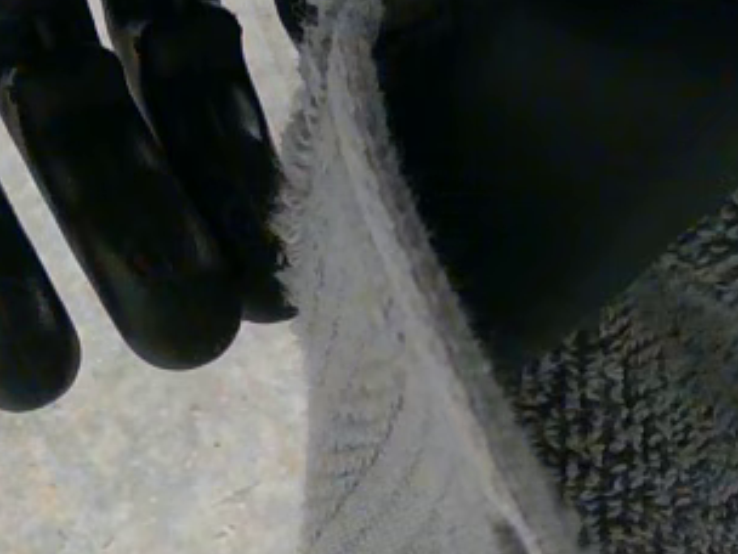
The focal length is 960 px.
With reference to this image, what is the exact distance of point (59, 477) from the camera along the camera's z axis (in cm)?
61.7

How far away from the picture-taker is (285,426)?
0.660 m

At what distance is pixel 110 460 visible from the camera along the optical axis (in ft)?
2.057

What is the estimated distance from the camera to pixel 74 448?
621mm

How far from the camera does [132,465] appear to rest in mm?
631

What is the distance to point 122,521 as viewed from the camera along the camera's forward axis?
2.054ft

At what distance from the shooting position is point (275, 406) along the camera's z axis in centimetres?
66.0
